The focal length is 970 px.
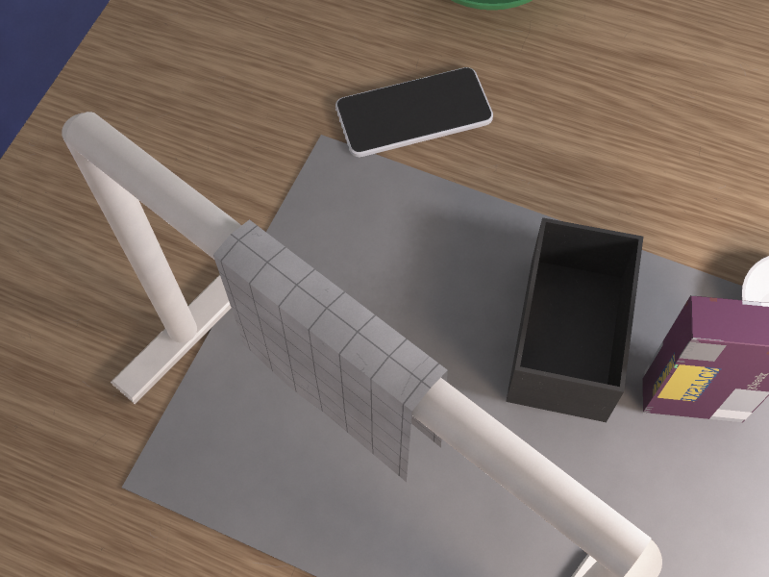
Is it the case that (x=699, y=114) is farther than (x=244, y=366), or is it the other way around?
(x=699, y=114)

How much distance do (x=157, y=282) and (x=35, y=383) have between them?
203 mm

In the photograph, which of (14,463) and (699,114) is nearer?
(14,463)

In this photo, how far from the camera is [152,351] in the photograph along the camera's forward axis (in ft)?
2.993

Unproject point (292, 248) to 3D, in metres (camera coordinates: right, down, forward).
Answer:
(-0.092, -0.040, 0.972)

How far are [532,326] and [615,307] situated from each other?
0.275ft

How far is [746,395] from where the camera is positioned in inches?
32.50

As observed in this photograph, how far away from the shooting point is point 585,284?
3.102ft

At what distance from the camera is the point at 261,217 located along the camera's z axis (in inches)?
39.05

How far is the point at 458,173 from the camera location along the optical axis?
3.318 feet

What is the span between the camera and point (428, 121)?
1028mm

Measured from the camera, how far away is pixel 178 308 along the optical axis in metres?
0.858

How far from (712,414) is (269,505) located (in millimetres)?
404

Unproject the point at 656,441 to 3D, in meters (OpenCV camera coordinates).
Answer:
(0.245, 0.138, 0.877)

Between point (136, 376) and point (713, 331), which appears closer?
point (713, 331)

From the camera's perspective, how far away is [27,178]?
1.018 metres

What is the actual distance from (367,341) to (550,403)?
37.3 centimetres
